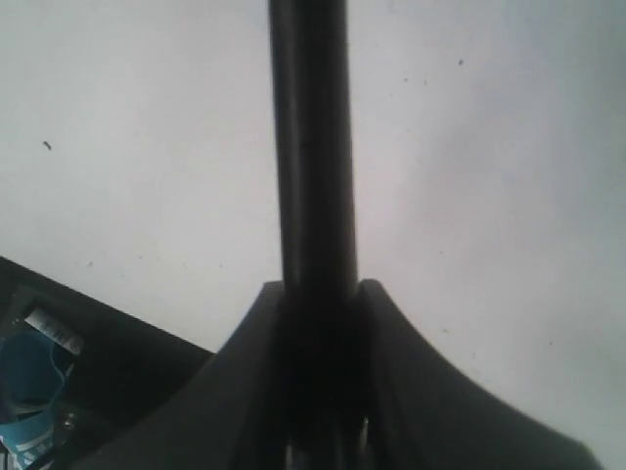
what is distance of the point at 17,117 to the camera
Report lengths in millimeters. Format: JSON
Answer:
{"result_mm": 166}
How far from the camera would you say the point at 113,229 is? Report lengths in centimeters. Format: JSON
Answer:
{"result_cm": 18.7}
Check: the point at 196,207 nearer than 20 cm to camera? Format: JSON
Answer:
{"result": true}
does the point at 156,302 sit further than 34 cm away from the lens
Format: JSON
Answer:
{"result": false}
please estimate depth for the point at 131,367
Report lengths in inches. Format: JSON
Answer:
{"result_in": 9.7}
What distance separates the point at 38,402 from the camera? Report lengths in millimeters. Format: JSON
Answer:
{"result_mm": 394}
